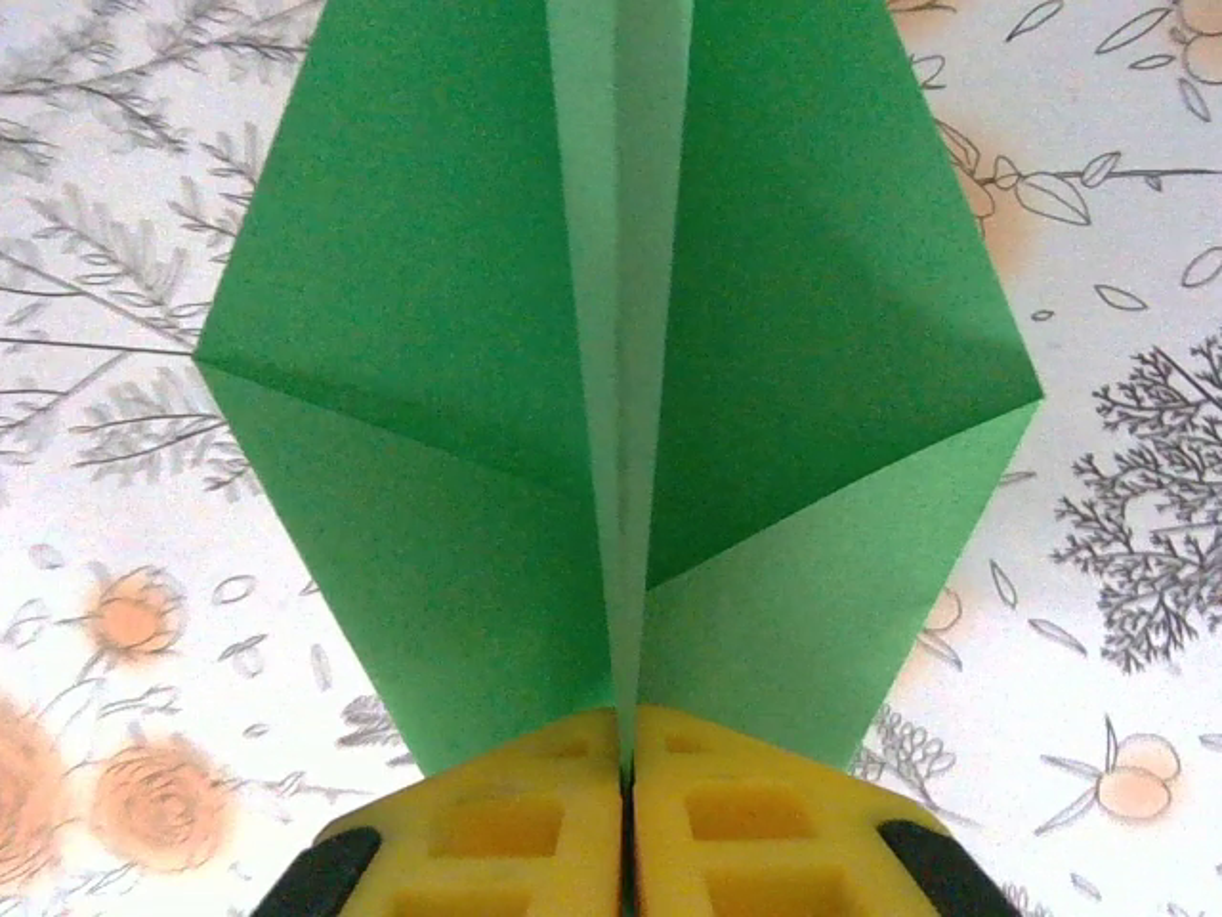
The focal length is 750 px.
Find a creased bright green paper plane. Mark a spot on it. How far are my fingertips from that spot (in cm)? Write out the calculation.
Where the fingertips would meet: pixel (626, 742), depth ≈ 9.3 cm
Creased bright green paper plane: pixel (697, 425), depth ≈ 8.3 cm
Ahead = object depth − fingertip depth = 8.3 − 9.3 = -1.0 cm
Right of the fingertips ≈ 0.8 cm
Down from the fingertips ≈ -3.9 cm
Total distance = √(ahead² + right² + down²) = √((-1.0)² + 0.8² + (-3.9)²) = 4.1 cm
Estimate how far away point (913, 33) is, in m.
0.112
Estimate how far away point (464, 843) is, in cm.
6.8
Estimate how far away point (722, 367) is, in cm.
8.2
